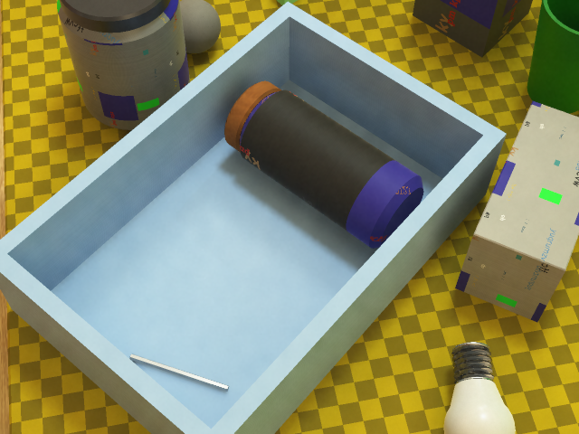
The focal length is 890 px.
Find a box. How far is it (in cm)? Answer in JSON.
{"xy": [528, 218], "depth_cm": 57.9}
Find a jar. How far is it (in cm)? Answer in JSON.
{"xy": [323, 163], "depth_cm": 62.0}
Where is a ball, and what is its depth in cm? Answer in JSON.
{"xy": [199, 25], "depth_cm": 72.2}
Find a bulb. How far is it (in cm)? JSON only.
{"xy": [476, 394], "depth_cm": 55.1}
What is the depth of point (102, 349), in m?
0.526
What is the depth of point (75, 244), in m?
0.620
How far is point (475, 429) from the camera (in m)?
0.536
